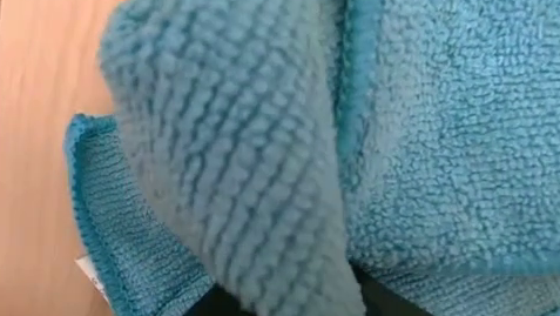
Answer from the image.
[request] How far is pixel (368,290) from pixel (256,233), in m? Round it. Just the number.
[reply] 0.02
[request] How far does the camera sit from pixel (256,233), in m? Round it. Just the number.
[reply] 0.07
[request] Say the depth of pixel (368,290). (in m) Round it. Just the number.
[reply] 0.07
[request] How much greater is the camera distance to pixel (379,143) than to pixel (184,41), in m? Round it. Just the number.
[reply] 0.03
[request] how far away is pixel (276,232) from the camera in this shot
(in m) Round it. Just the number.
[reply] 0.07
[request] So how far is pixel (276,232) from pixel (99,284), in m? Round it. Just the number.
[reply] 0.06
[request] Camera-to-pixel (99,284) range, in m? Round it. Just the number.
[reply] 0.10
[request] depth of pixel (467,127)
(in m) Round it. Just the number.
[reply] 0.10
